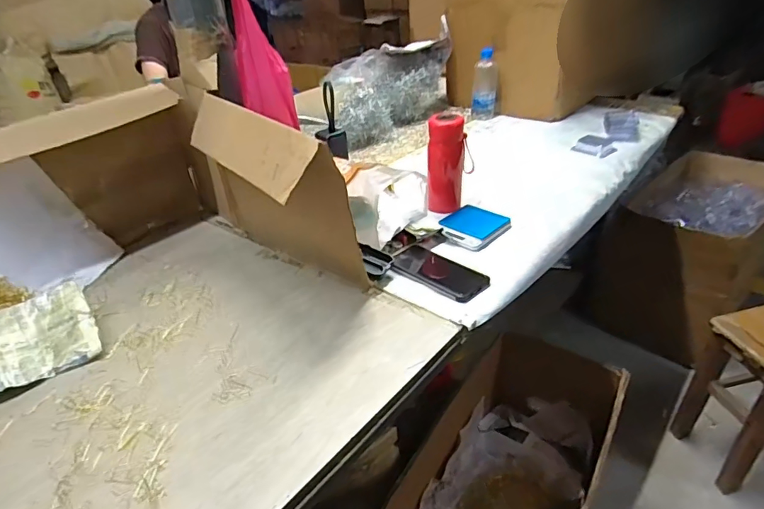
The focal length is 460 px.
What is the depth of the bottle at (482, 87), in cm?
140.2
